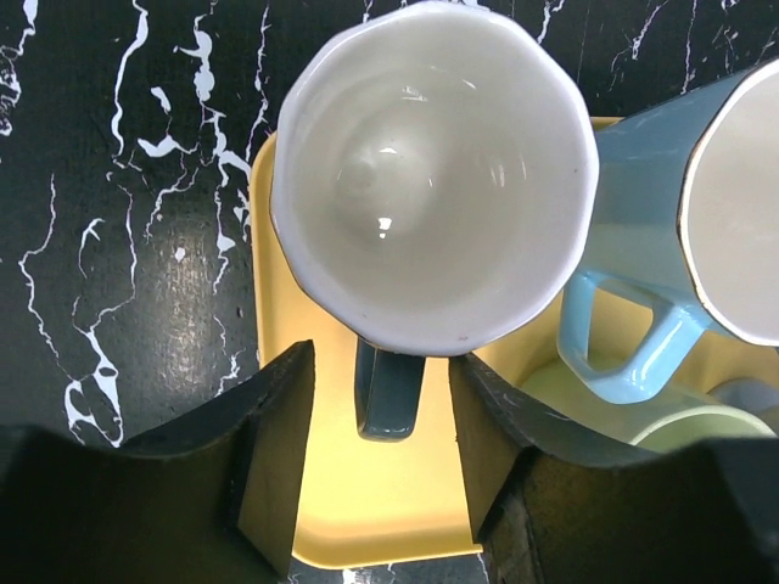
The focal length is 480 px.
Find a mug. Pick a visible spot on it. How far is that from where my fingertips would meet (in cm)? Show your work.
Where the fingertips would meet: pixel (385, 358), depth ≈ 14.9 cm
Mug: pixel (436, 164), depth ≈ 14.9 cm
Forward = object depth − fingertip depth = 14.9 − 14.9 = 0.0 cm
Right of the fingertips ≈ 1.6 cm
Down from the fingertips ≈ -6.1 cm
Distance = √(forward² + right² + down²) = √(0.0² + 1.6² + (-6.1)²) = 6.3 cm
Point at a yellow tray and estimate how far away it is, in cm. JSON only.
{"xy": [380, 504], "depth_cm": 24.8}
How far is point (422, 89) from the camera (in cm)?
12.8
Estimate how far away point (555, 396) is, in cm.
21.4
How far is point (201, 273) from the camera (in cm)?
22.0
